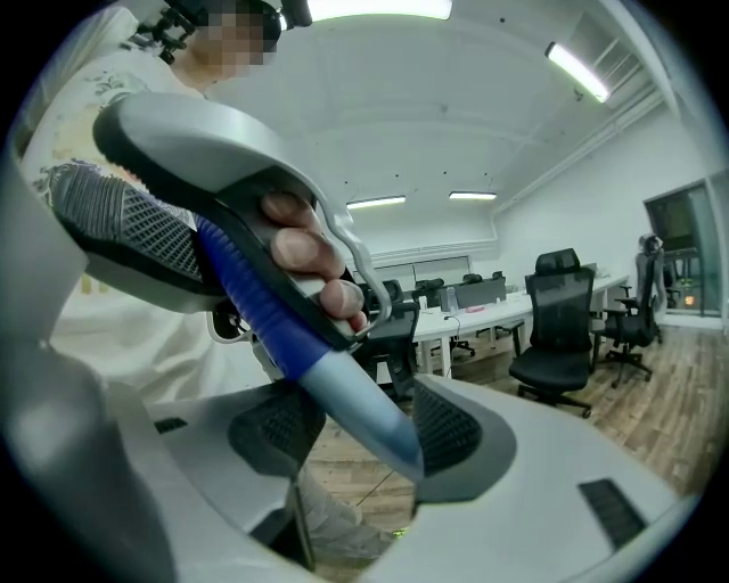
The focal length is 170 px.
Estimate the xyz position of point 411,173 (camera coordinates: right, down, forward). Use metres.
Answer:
(1.069, -2.739, 3.476)

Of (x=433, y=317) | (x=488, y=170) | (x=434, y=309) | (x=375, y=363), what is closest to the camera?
(x=375, y=363)

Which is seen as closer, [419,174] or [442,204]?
[419,174]

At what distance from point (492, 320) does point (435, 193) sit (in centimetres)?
428.8

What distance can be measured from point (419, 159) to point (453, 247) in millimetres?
2681

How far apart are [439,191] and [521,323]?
4.335m

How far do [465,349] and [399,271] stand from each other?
3.219 metres

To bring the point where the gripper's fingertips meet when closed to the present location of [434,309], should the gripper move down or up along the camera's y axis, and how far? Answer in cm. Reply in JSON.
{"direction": "down", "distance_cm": 19.1}

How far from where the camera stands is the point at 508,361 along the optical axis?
6.490 feet

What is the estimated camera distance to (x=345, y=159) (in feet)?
9.561

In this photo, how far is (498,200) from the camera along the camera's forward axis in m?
4.007

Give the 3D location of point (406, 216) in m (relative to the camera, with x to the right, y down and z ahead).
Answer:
(1.155, -2.133, 4.635)

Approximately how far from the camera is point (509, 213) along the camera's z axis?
3819mm

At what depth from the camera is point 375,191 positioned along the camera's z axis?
3.983 meters

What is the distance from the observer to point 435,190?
13.479 ft

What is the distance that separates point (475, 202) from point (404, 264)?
300.7 cm

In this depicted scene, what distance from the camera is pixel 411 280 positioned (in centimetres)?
532.0

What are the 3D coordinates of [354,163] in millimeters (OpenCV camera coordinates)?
(-224, -2620, 3043)

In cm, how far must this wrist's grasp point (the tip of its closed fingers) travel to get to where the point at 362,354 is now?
120.3

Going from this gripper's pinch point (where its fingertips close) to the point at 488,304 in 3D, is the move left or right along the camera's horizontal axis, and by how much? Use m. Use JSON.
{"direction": "right", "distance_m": 1.485}

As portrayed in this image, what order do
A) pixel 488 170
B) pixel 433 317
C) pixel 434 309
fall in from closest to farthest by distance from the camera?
pixel 433 317, pixel 434 309, pixel 488 170

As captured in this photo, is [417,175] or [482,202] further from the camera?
[482,202]

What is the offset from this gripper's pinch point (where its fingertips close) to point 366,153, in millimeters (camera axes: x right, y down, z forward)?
(16, -2722, 2691)

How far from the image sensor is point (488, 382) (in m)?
1.704

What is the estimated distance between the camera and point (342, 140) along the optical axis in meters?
2.437

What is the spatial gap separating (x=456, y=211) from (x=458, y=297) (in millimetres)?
4067

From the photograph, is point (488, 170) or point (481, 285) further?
point (488, 170)
